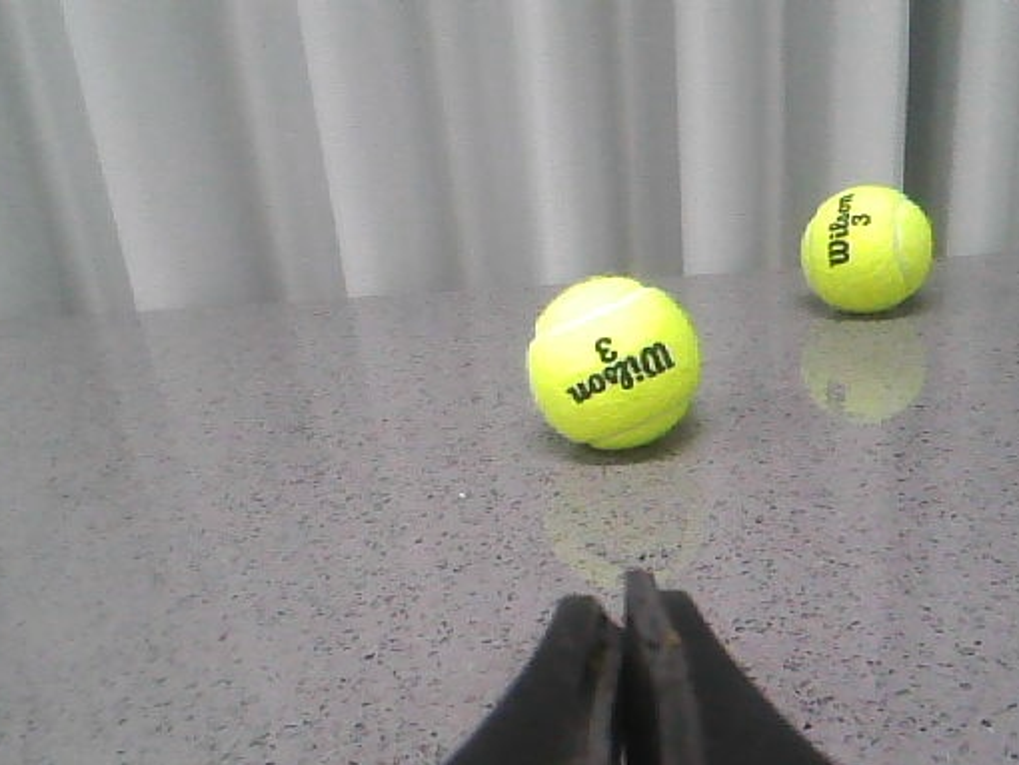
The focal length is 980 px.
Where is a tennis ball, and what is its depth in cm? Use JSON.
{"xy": [614, 360], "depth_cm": 35.5}
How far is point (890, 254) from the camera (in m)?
0.497
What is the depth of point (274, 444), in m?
0.422
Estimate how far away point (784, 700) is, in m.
0.241
